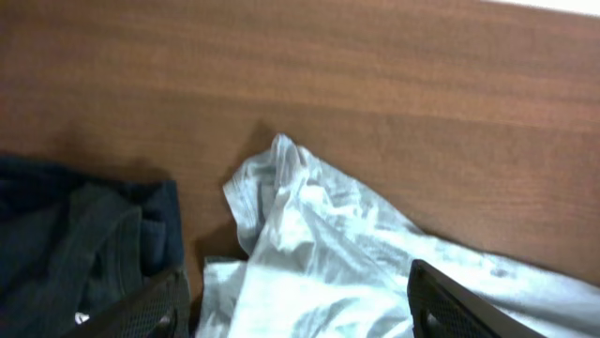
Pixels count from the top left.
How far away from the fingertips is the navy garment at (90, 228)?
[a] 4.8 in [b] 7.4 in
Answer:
b
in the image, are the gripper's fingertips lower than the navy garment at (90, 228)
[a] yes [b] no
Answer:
a
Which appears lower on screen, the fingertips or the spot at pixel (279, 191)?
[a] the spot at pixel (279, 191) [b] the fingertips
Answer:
b
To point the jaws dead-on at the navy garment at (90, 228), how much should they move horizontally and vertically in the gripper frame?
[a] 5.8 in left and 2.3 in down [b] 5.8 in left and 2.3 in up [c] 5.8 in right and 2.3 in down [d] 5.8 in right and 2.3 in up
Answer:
a
